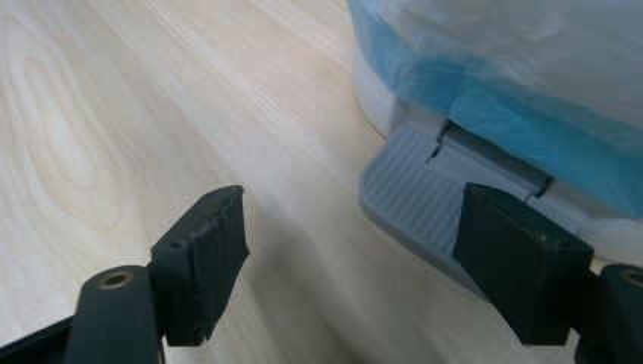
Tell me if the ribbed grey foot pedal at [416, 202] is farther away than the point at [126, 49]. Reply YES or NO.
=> NO
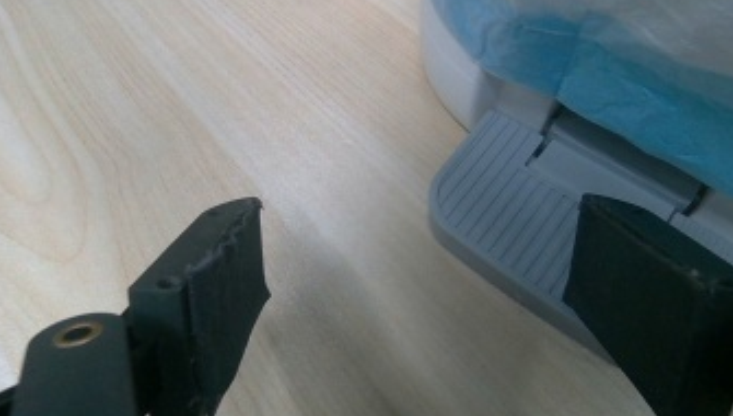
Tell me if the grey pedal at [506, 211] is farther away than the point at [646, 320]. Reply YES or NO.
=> YES
